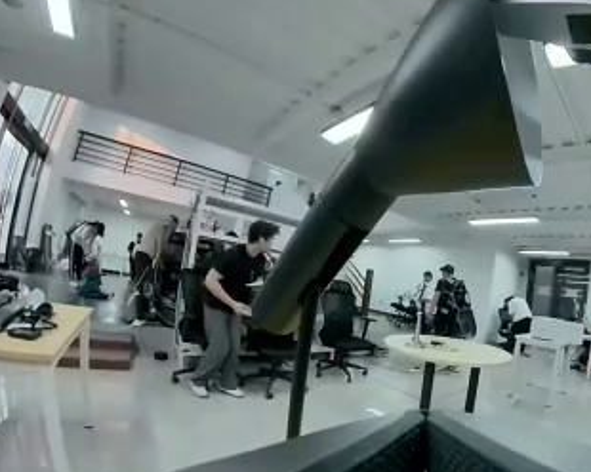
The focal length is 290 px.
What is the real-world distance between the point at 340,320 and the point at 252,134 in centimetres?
818.1

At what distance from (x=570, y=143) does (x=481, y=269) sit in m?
8.509

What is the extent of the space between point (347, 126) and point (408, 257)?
359.83 inches

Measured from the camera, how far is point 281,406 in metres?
7.110

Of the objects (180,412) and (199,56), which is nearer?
(180,412)

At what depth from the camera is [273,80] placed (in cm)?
857.2

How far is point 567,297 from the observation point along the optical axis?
10246mm

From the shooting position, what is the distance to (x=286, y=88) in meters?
8.809

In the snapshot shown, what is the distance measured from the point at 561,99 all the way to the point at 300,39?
21.627 feet

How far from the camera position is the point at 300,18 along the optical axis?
5993mm

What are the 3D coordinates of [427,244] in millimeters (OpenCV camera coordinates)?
(6957, 358, 14403)

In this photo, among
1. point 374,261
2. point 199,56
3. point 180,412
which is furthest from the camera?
point 374,261

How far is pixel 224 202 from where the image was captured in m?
10.673

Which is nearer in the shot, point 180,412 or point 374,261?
point 180,412

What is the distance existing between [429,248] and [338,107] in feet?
29.978

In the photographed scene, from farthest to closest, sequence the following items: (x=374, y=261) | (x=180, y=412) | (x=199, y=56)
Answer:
(x=374, y=261)
(x=199, y=56)
(x=180, y=412)

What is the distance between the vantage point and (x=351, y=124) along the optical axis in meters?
7.783

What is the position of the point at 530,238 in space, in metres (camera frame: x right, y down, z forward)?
(12.581, -0.177, 12.162)

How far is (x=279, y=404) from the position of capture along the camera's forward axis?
7.180m

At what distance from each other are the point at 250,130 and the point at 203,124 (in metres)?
2.028

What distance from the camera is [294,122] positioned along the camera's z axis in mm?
10708

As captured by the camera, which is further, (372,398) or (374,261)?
(374,261)

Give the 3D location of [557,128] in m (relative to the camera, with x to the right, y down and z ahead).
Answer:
(6.957, -3.497, 5.698)
